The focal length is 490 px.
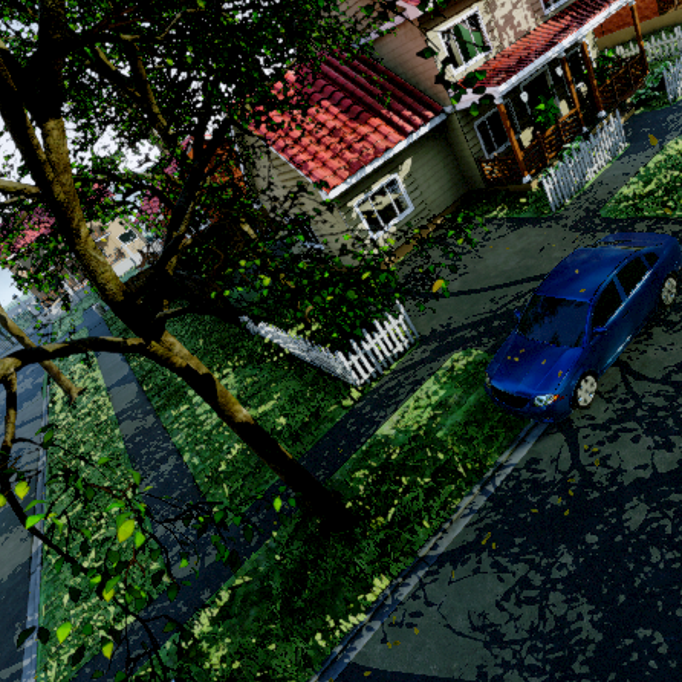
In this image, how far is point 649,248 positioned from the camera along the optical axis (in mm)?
8131

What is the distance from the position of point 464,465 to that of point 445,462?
37 cm

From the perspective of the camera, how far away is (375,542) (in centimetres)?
790

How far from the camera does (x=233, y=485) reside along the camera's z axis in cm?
1133

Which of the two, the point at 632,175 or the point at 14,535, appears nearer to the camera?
the point at 632,175

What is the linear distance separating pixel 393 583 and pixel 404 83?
15319 millimetres

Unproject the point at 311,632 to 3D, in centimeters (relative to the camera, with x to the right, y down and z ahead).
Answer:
(-39, 427, 738)

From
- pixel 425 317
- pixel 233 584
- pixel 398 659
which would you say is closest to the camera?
pixel 398 659

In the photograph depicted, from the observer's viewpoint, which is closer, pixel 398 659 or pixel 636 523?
pixel 636 523

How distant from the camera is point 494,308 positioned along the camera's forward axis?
11.3 metres

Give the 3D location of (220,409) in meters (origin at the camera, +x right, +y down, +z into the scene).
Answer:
(-1.66, 0.96, 7.20)

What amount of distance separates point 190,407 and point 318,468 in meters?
7.15

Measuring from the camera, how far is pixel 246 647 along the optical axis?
7646 mm

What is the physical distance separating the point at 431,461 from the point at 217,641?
4463mm

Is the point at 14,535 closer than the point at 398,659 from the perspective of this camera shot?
No

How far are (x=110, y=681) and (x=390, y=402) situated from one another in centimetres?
678

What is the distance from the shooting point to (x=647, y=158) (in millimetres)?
13214

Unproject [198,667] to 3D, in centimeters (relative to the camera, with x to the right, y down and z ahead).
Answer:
(-216, 506, 803)

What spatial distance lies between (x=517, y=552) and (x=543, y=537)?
0.41m

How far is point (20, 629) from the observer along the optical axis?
11.6 metres

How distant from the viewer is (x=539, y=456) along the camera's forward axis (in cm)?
756

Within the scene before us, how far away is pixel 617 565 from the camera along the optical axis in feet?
18.7

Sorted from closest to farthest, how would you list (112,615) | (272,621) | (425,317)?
(272,621)
(112,615)
(425,317)
